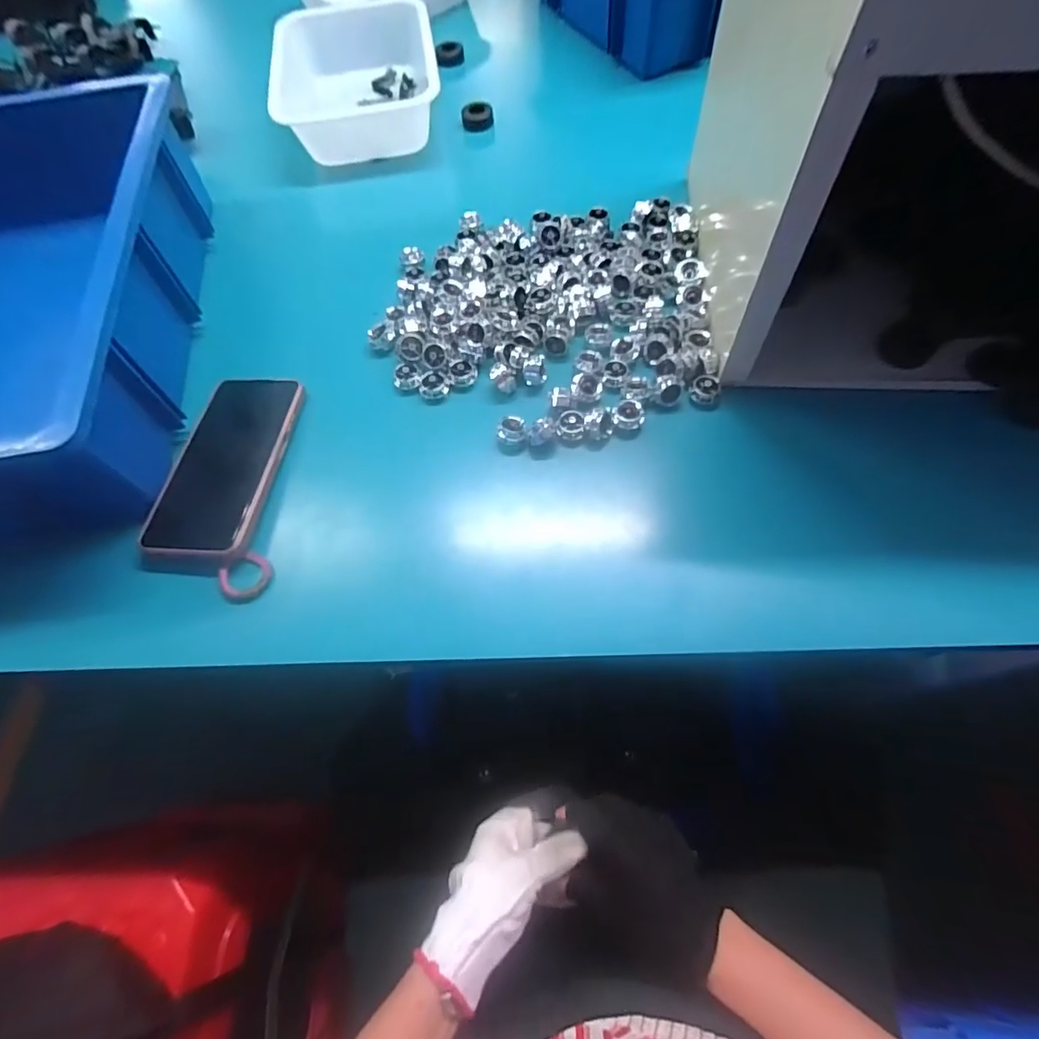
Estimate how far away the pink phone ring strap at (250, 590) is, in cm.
37.0
